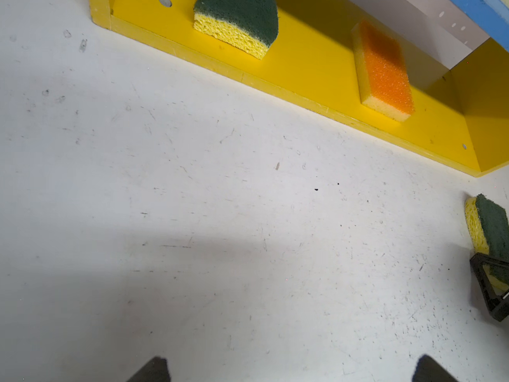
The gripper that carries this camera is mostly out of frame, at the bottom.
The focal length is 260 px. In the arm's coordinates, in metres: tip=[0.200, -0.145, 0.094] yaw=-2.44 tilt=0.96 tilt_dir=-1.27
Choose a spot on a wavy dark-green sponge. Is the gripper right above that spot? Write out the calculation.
Wavy dark-green sponge: at (237, 18)
Going straight down, the gripper lands at: (219, 355)
Gap right in the picture ≈ -0.018 m (measured parallel to the ground, though from here the point appears right of the landing spot)
Gap up in the picture ≈ 0.235 m
Picture right, in the arm's axes = (cos(yaw), sin(yaw)) = (cos(-2.44), sin(-2.44)) = (-0.764, -0.645)
Picture up, in the arm's axes = (-sin(yaw), cos(yaw)) = (0.645, -0.764)
Move = gap right × picture right + gap up × picture up = -0.018 × (-0.764, -0.645) + 0.235 × (0.645, -0.764) = (0.165, -0.168) m
New position = tip + move = (0.200, -0.145) + (0.165, -0.168) = (0.365, -0.313) m
Length of the move = √(0.165² + (-0.168)²) = 0.235 m
Lined up (within 0.02 m)? 0.235 ≥ 0.02, so no
